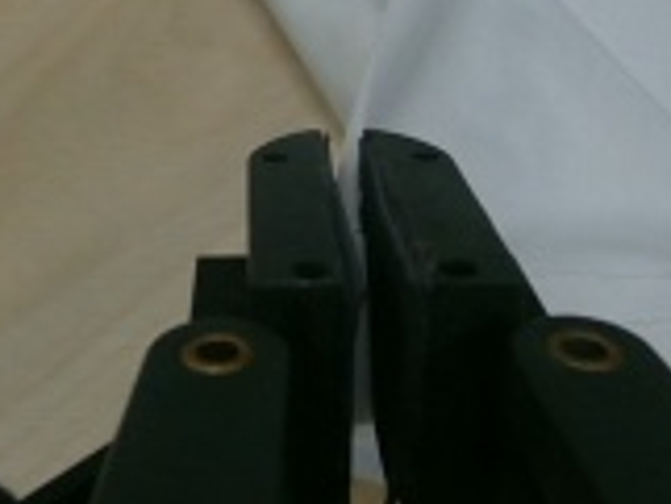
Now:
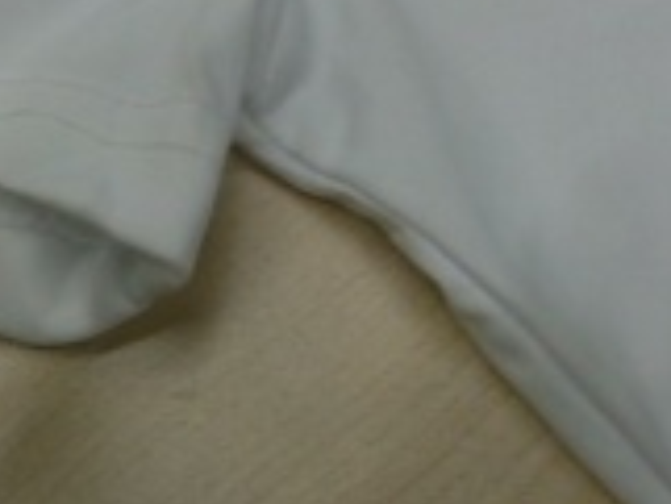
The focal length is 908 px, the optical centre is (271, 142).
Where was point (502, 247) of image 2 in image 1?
out of view
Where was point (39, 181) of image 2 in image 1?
out of view
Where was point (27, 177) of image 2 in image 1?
out of view
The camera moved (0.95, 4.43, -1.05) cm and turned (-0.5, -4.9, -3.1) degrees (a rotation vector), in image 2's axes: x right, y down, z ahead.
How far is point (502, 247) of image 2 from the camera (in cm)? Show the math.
Same point in image 1: out of view, so can't triangulate
Depth by eye ≈ 12.8 cm
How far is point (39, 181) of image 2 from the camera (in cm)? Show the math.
Same point in image 1: out of view, so can't triangulate
Depth by eye ≈ 11.4 cm
